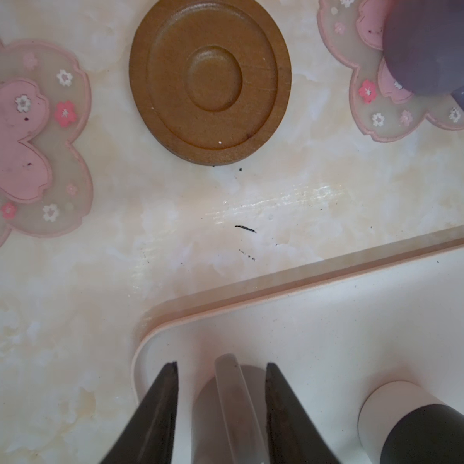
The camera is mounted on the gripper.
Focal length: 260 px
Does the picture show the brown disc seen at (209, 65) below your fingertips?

no

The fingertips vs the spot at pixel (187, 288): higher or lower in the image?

lower

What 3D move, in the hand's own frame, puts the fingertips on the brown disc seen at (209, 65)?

left 0.8 centimetres; up 10.1 centimetres; forward 14.4 centimetres

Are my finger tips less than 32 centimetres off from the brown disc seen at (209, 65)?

yes

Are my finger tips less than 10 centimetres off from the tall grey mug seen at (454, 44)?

no

